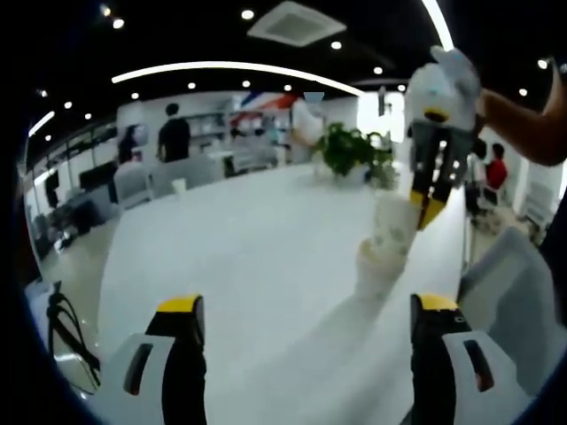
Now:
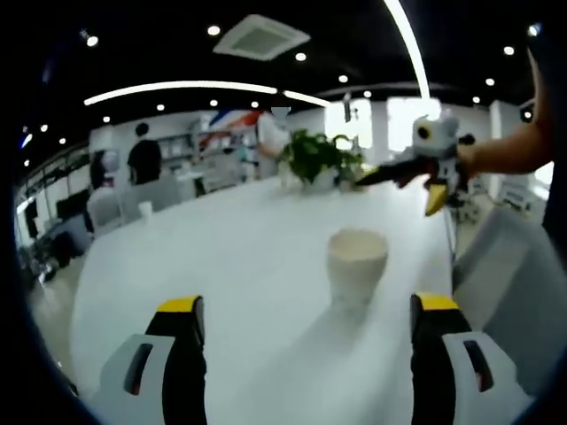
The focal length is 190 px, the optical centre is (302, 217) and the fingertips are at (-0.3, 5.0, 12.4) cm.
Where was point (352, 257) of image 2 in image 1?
[373, 252]
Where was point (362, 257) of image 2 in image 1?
[383, 253]
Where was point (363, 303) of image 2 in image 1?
[377, 298]
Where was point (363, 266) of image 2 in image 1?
[382, 262]
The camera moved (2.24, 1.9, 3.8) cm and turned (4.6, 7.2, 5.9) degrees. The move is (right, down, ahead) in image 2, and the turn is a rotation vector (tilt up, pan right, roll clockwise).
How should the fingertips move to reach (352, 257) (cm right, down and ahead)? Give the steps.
Match in image 1: (373, 252)
Lens distortion: small
With the camera's turn undone = (373, 252) rotated by (-4.6, -7.2, -5.9) degrees = (352, 260)
Disparity in y = 260 - 257 = 3 px, too small to triangulate
Estimated depth: about 19.2 cm
Right of the camera: about 5.2 cm
Down from the camera: about 4.2 cm
Offset = (right, down, depth) - fingertips = (5.2, 4.2, 19.2) - (-0.3, 5.0, 12.4) = (5.5, -0.8, 6.8) cm
Is that point where the fingertips would close? no
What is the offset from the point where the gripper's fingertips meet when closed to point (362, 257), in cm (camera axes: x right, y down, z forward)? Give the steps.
Match in image 1: (383, 253)
Lens distortion: small
With the camera's turn undone = (383, 253) rotated by (-4.6, -7.2, -5.9) degrees = (361, 260)
Disparity in y = 260 - 257 = 3 px, too small to triangulate
Estimated depth: about 18.9 cm
Right of the camera: about 6.3 cm
Down from the camera: about 4.2 cm
Offset = (right, down, depth) - fingertips = (6.3, 4.2, 18.9) - (-0.3, 5.0, 12.4) = (6.6, -0.8, 6.5) cm
Is that point where the fingertips would close? no
